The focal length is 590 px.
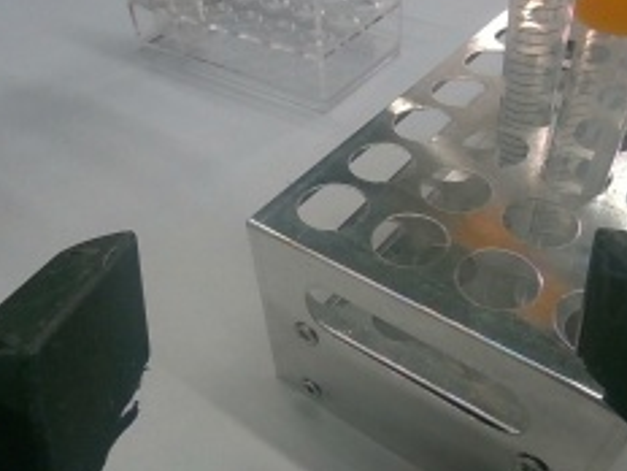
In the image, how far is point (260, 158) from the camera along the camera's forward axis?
0.30 metres

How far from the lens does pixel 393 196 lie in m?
0.16

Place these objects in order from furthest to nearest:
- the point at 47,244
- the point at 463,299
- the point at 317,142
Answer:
1. the point at 317,142
2. the point at 47,244
3. the point at 463,299

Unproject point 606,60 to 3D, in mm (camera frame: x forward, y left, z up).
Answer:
(127, -63, 37)

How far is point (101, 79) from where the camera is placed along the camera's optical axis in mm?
370

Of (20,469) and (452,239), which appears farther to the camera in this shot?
(452,239)

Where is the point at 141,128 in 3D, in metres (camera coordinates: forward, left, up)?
(0.328, 0.094, 0.058)

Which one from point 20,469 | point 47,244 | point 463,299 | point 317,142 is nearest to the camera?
point 20,469

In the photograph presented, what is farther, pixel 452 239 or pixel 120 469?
pixel 120 469

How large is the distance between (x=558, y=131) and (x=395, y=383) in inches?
3.07

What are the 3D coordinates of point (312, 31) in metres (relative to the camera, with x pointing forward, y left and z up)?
(0.306, 0.000, 0.104)

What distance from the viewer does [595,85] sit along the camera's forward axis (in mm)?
132

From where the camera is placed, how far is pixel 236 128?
0.32 meters

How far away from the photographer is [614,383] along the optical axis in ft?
0.29

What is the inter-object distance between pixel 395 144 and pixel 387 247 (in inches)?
1.72

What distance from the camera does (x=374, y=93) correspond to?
340 mm

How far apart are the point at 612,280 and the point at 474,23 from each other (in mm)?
349

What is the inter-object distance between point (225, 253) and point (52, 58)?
232 millimetres

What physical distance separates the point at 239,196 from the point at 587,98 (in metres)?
0.17

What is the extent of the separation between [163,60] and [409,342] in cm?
30.0

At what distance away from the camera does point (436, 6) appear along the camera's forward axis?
16.51 inches

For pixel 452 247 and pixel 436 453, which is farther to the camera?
pixel 436 453

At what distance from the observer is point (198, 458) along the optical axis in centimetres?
18.5
